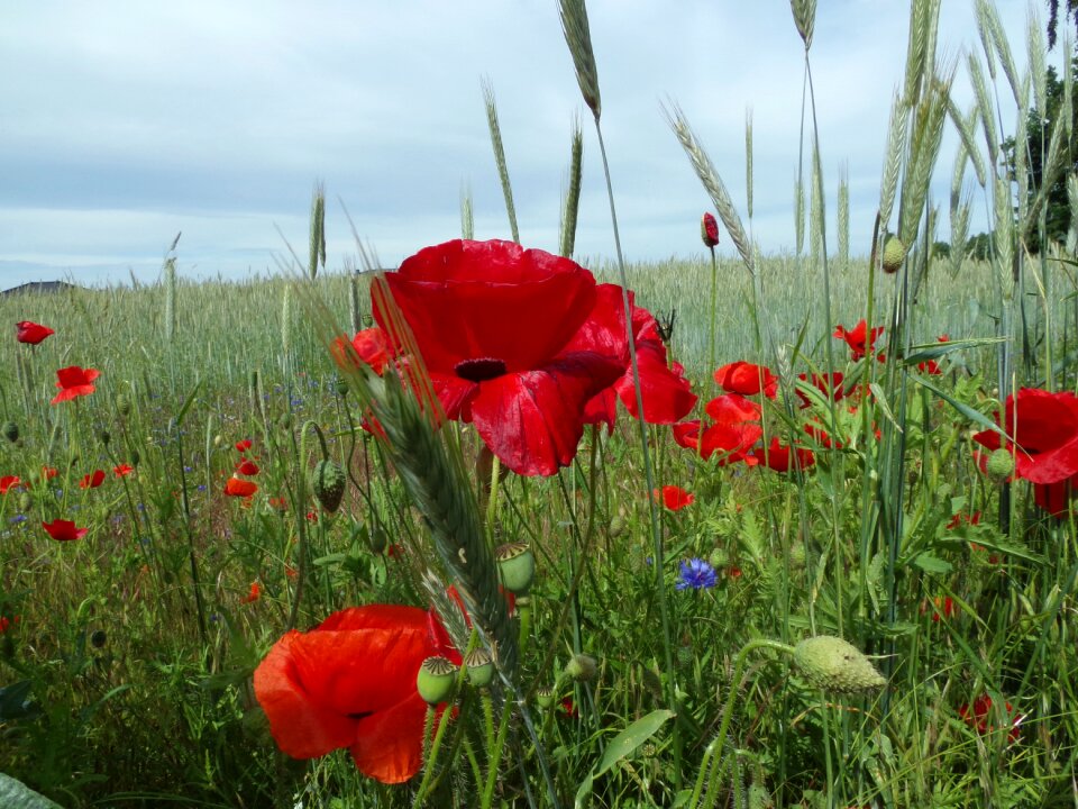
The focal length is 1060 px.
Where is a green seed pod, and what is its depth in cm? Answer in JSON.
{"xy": [837, 665], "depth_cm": 23.6}
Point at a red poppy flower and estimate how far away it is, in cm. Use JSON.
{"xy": [504, 344], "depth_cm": 29.4}
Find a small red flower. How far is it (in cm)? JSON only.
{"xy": [354, 688], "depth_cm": 28.1}
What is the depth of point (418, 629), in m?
0.28
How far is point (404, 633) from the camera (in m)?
0.28
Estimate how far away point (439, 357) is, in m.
0.29
